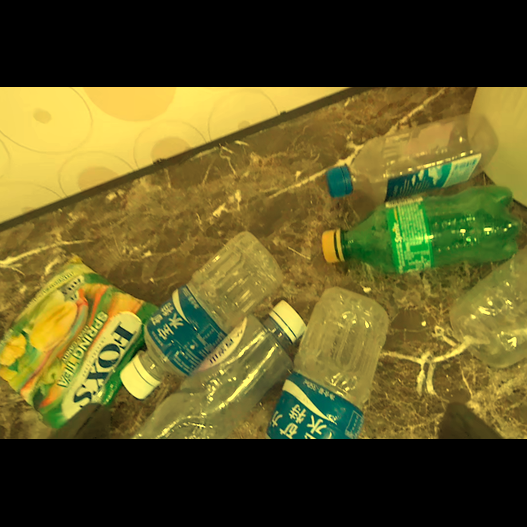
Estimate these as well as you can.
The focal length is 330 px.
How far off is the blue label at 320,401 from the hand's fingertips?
15.4 cm
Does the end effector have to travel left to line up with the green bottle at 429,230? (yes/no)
no
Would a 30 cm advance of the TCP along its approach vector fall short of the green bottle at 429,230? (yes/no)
no
